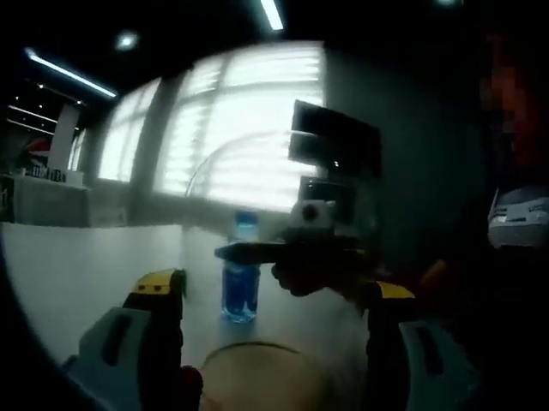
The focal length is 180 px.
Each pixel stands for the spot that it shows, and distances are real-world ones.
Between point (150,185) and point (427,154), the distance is 2.87 meters.
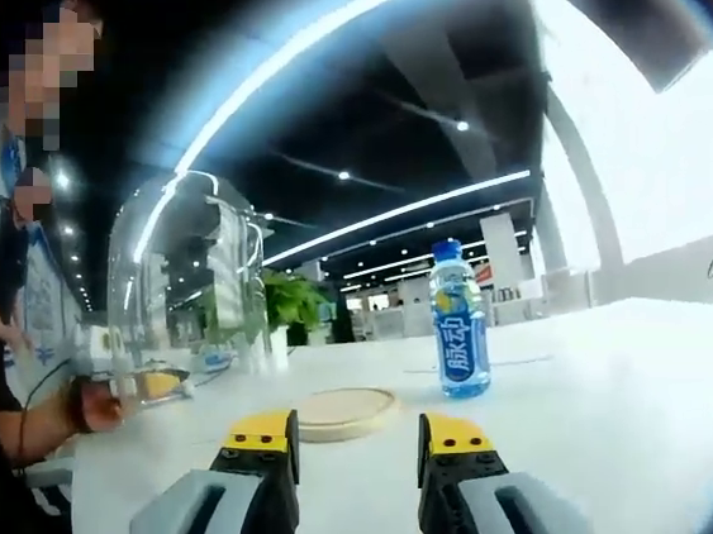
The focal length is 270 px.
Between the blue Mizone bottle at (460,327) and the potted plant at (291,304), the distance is 0.48 meters.
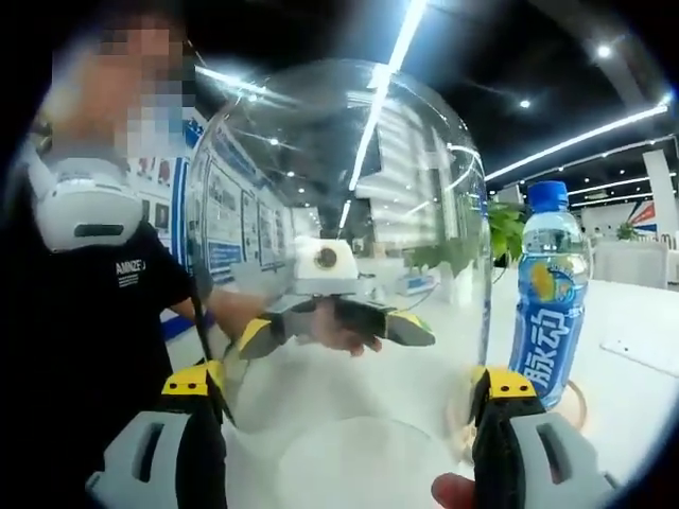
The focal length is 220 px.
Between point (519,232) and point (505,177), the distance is 4.83 meters.
